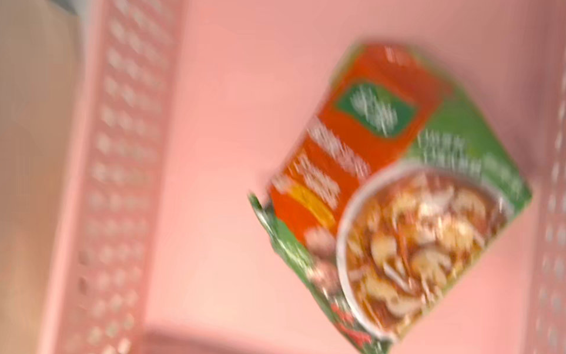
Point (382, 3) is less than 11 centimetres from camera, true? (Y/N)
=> N.
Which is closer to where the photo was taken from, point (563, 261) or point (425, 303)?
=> point (563, 261)
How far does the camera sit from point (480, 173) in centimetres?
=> 22.2
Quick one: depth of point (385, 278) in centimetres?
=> 22.8
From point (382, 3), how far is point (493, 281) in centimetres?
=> 17.5
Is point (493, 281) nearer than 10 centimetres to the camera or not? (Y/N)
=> N.
